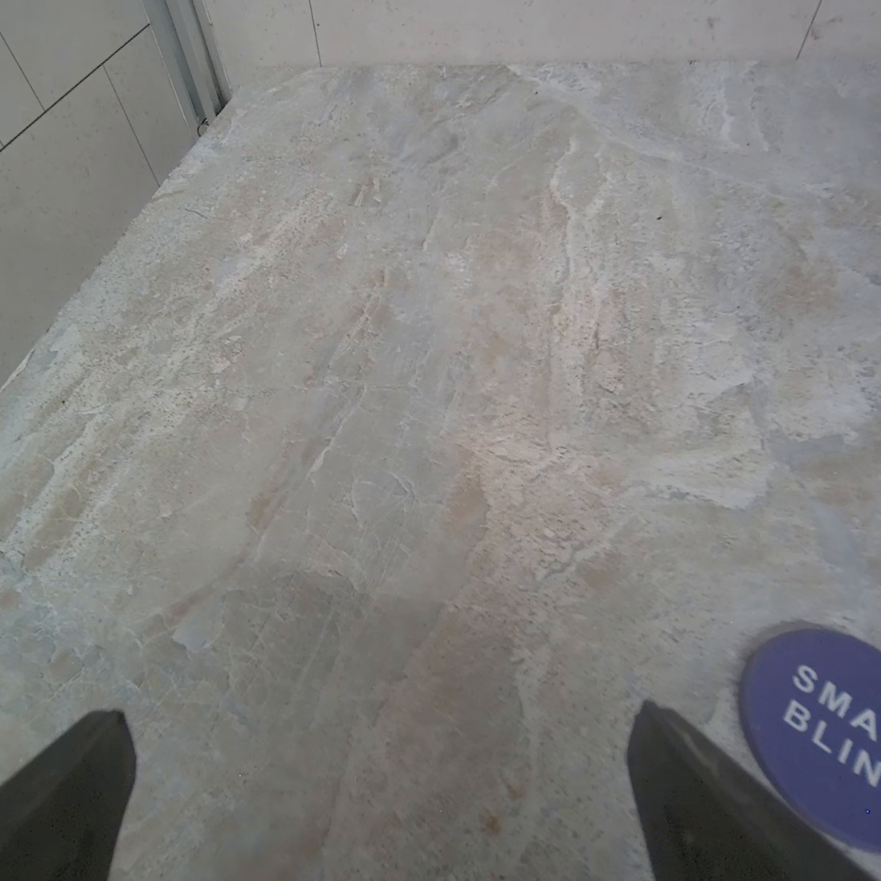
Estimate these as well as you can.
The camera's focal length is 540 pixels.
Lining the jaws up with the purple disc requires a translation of 11.6 cm right and 3.7 cm down.
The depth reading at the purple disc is 13.3 cm.
